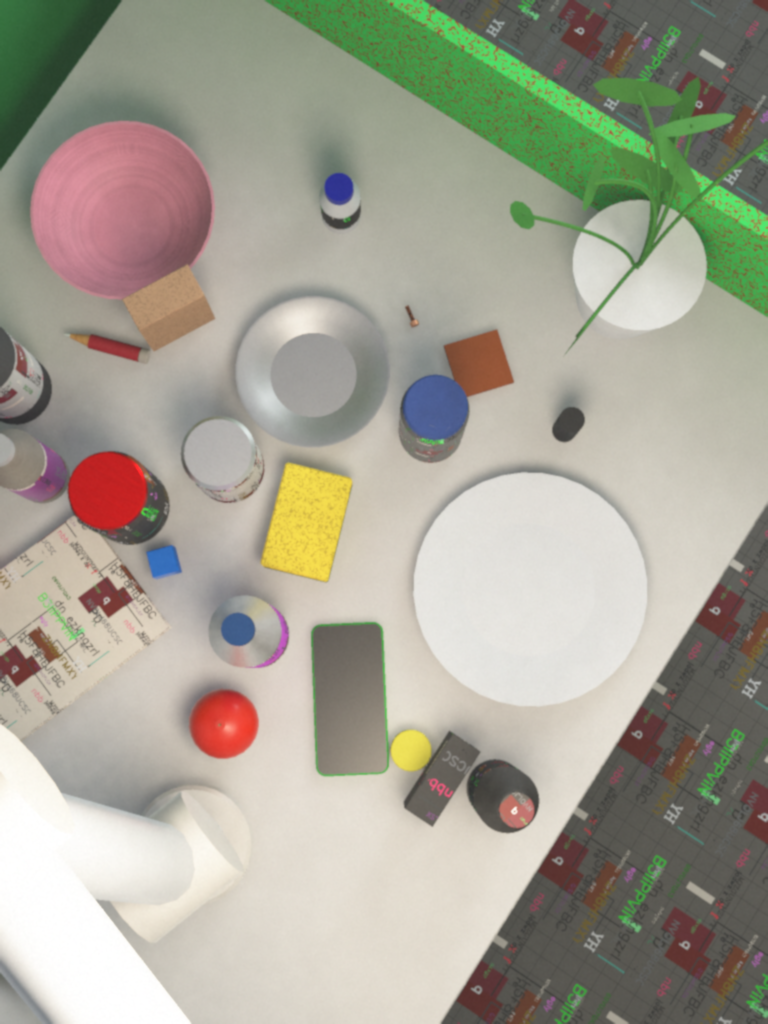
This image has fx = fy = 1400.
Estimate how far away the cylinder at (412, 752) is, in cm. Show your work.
Actual size ≈ 4.0 cm
Edge pixels: (402, 732), (420, 768)
Size in pixels = √((420 - 402)² + (768 - 732)²) = 40 px
Depth = focal length × actual size / size in pixels = 1400 × 4.0 / 40 = 140.0 cm
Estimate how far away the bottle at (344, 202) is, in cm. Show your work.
Actual size ≈ 4.2 cm
Edge pixels: (320, 205), (360, 201)
Size in pixels = √((360 - 320)² + (205 - 201)²) = 40 px
Depth = focal length × actual size / size in pixels = 1400 × 4.2 / 40 = 147.0 cm
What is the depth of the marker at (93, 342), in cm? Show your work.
Actual size ≈ 9.5 cm
Edge pixels: (64, 334), (149, 357)
Size in pixels = √((149 - 64)² + (357 - 334)²) = 88 px
Depth = focal length × actual size / size in pixels = 1400 × 9.5 / 88 = 151.1 cm
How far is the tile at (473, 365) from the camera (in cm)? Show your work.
Actual size ≈ 5.9 cm
Edge pixels: (452, 372), (505, 356)
Size in pixels = √((505 - 452)² + (372 - 356)²) = 55 px
Depth = focal length × actual size / size in pixels = 1400 × 5.9 / 55 = 150.2 cm
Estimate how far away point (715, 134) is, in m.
2.371
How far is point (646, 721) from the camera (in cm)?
225.7
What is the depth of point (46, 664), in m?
1.435
